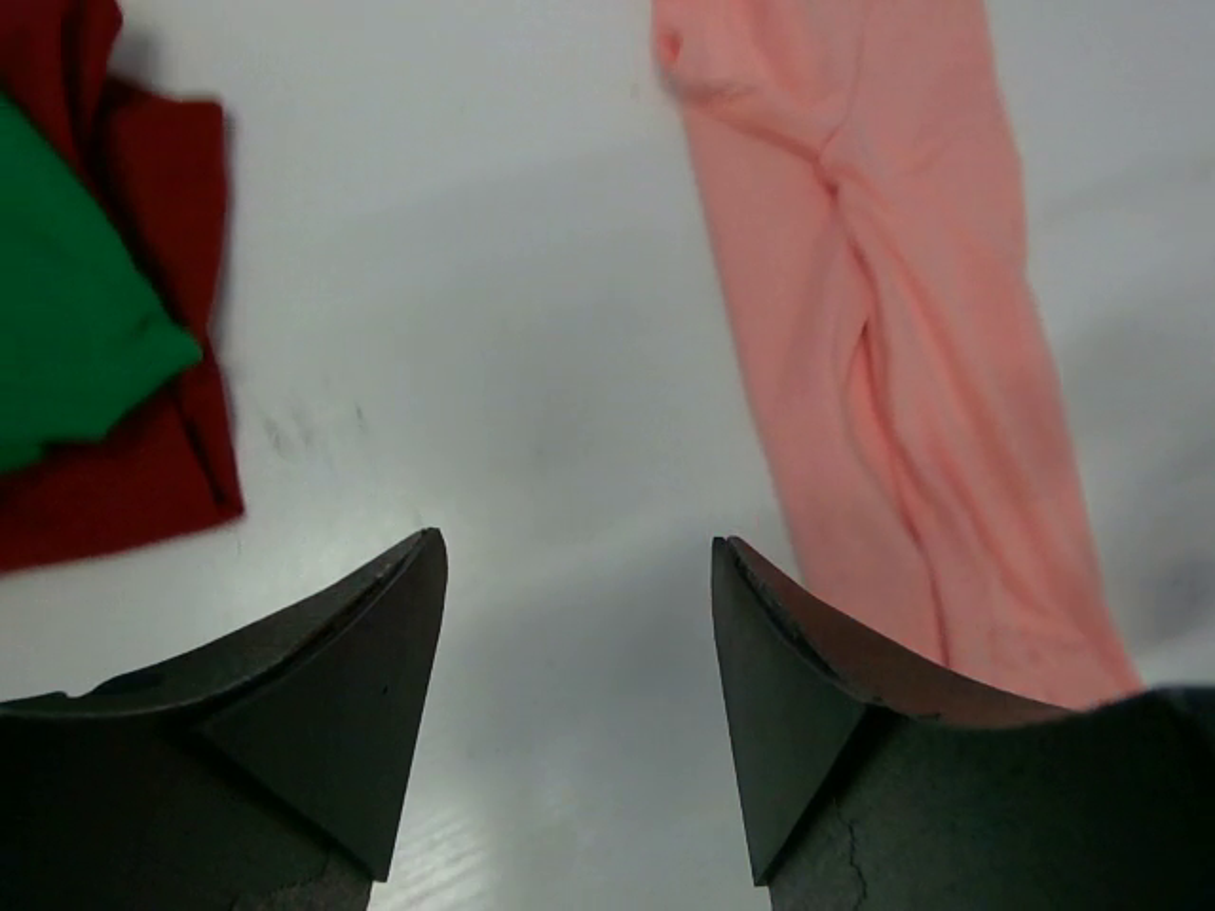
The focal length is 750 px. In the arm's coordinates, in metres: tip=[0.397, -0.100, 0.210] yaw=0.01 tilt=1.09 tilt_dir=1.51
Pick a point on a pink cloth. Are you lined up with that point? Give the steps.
Pink cloth: at (859, 169)
Spot straight below the gripper: (536, 584)
Error right in the picture ≈ 0.164 m
Error up in the picture ≈ 0.221 m
Picture right, in the arm's axes = (cos(yaw), sin(yaw)) = (cos(0.01), sin(0.01)) = (1.000, 0.010)
Picture up, in the arm's axes = (-sin(yaw), cos(yaw)) = (-0.010, 1.000)
Move = error right × picture right + error up × picture up = 0.164 × (1.000, 0.010) + 0.221 × (-0.010, 1.000) = (0.162, 0.223) m
Target = tip + move = (0.397, -0.100) + (0.162, 0.223) = (0.559, 0.123) m
Length of the move = √(0.162² + 0.223²) = 0.276 m
Lined up (within 0.02 m)? 0.276 ≥ 0.02, so no
